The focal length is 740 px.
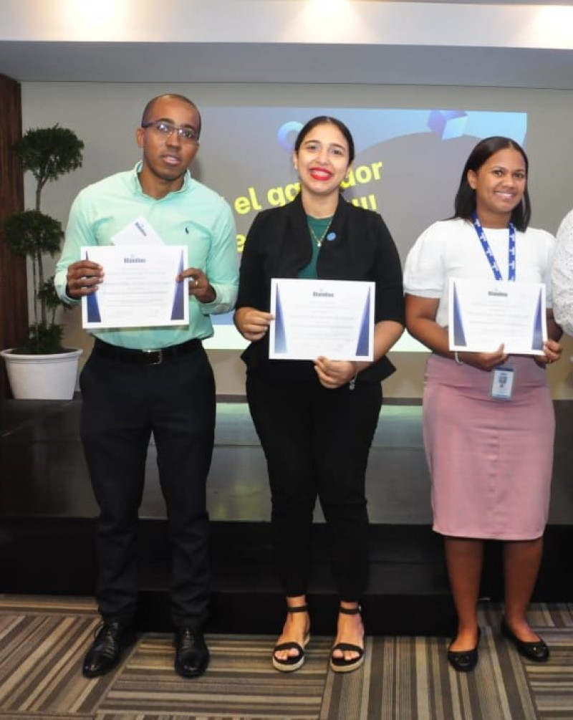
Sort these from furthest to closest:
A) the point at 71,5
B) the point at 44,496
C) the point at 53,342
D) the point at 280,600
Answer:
the point at 53,342 > the point at 71,5 > the point at 44,496 > the point at 280,600

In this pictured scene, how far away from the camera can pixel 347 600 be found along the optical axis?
7.16 ft

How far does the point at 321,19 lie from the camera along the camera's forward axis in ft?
15.5

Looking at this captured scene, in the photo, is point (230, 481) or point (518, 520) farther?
point (230, 481)

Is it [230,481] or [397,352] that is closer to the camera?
[230,481]

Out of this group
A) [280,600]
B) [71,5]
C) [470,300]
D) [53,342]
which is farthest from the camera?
[53,342]

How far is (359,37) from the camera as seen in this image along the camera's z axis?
4.72 meters

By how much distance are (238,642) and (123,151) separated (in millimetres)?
4378

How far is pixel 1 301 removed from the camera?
5.62m

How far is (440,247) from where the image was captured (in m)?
2.08

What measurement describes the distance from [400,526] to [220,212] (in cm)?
128

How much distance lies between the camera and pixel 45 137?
17.3 ft

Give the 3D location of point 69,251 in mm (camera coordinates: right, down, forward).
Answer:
(-606, -301, 2064)

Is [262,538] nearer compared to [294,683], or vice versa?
[294,683]

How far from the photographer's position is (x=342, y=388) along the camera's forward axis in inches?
80.0

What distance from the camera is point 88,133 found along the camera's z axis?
18.9 feet

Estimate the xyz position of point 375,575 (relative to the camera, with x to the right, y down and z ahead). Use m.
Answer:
(0.30, 0.73, 2.52)

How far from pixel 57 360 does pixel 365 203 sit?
2.60 metres

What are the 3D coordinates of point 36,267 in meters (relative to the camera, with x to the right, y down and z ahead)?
(-2.04, -0.75, 6.03)

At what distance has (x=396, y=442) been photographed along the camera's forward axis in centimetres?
401

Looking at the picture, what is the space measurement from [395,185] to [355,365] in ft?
13.1

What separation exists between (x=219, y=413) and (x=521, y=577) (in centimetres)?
312

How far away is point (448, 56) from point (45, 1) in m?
2.62
